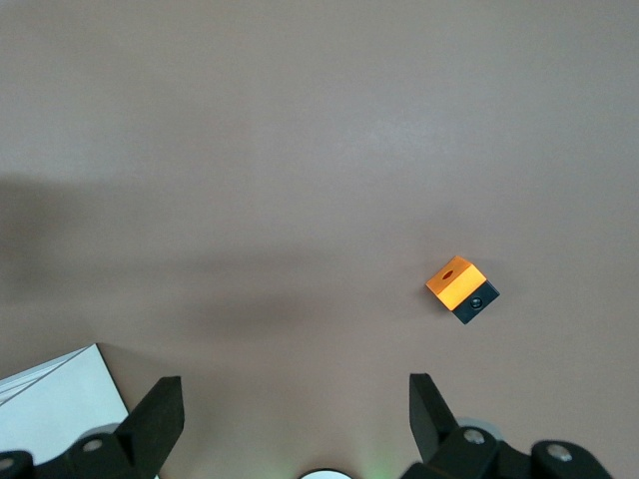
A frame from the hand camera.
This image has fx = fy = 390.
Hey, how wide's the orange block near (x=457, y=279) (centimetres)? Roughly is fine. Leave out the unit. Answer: 7
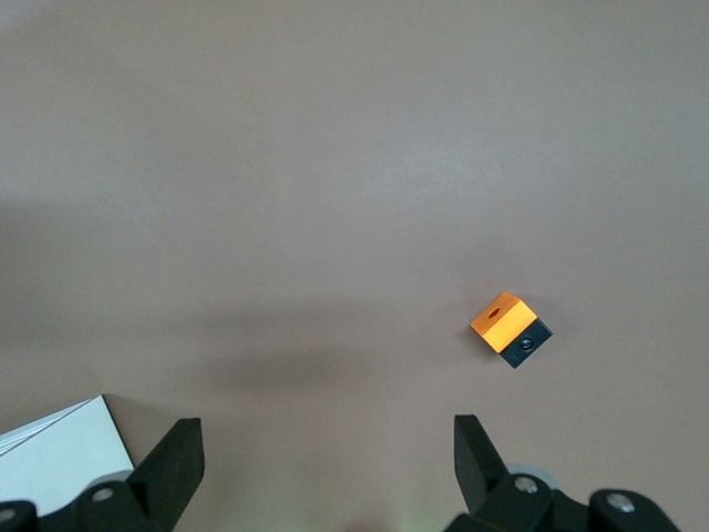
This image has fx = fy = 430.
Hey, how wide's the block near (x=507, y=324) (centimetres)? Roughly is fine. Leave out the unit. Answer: 9
